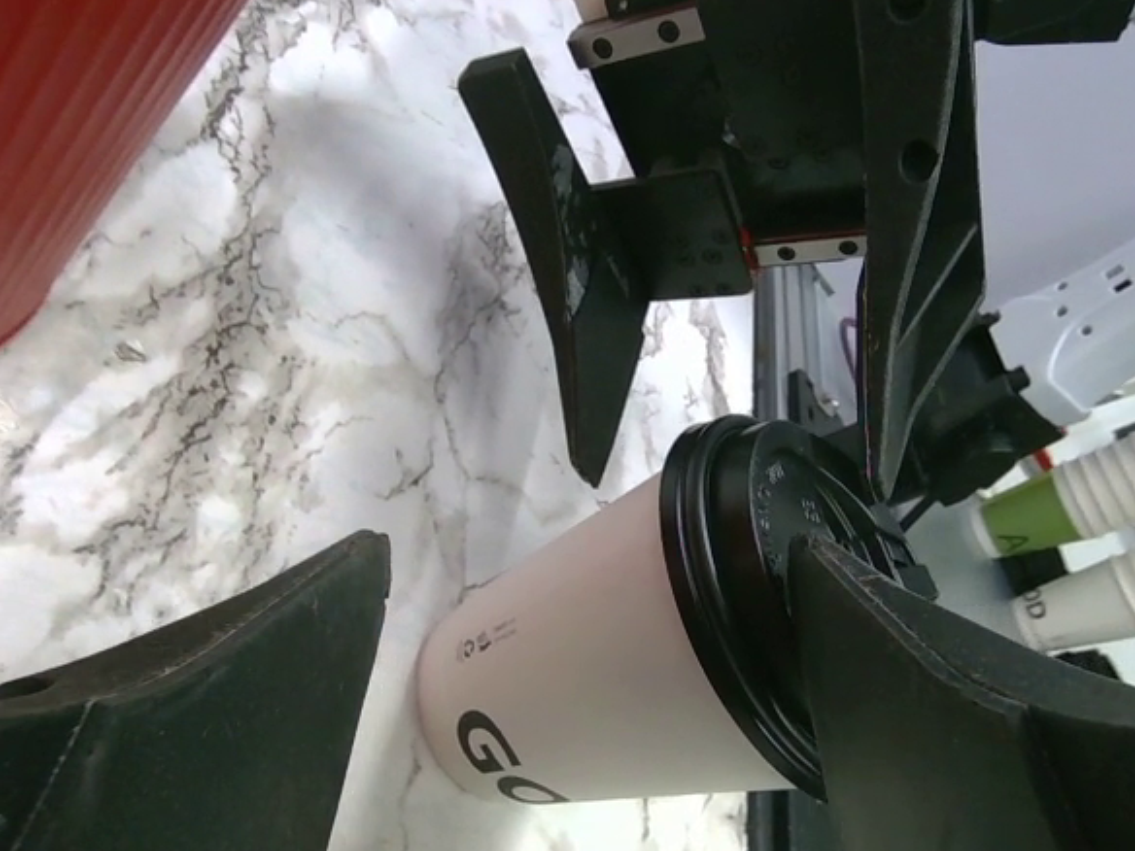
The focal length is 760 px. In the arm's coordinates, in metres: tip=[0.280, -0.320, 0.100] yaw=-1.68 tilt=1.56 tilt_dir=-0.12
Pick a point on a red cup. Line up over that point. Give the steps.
Red cup: at (94, 61)
Where the gripper would land: (333, 678)
Offset right in the image: about -0.104 m
Offset up in the image: about 0.029 m
Image right, in the arm's axes = (cos(yaw), sin(yaw)) = (cos(-1.68), sin(-1.68)) = (-0.109, -0.994)
Image up, in the arm's axes = (-sin(yaw), cos(yaw)) = (0.994, -0.109)
Move = offset right * image right + offset up * image up = -0.104 * (-0.109, -0.994) + 0.029 * (0.994, -0.109) = (0.040, 0.100) m
Goal = tip + move = (0.280, -0.320) + (0.040, 0.100) = (0.320, -0.220) m
Distance to move = sqrt(0.040^2 + 0.100^2) = 0.108 m
Lined up already (within 0.02 m)? 0.108 >= 0.02, so no
